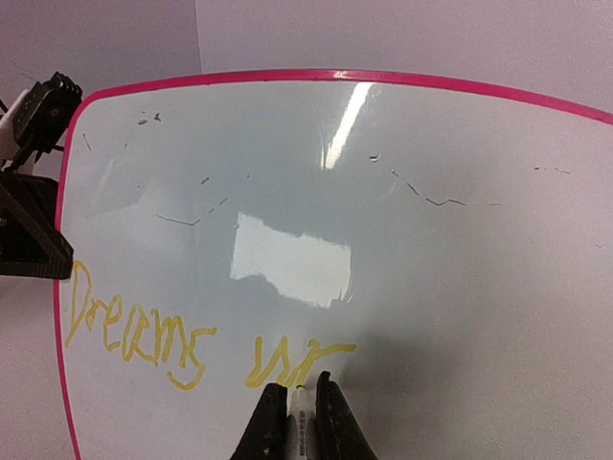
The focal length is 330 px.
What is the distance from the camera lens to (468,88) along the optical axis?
0.122 metres

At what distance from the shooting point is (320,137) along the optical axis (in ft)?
0.452

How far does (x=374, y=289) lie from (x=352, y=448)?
7.8 centimetres

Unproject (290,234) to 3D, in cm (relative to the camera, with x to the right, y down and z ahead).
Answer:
(-0.4, 0.1, 14.0)

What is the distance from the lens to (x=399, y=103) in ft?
0.427

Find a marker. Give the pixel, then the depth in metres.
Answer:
(302,411), 0.081 metres

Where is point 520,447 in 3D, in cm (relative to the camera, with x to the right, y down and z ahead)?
(10.9, 10.6, 11.3)

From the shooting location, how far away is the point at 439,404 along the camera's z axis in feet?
0.407

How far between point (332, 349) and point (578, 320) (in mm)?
117

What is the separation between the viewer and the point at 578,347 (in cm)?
11.0

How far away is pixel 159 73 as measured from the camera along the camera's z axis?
658 millimetres

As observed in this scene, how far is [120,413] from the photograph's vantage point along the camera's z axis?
161 mm

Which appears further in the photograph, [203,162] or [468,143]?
[203,162]

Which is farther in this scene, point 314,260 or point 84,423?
point 84,423

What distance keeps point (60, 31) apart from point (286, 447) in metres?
0.702

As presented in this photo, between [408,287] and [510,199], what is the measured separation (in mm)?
58

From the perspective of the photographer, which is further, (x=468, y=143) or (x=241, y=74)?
(x=241, y=74)

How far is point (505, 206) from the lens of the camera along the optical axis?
4.74 inches
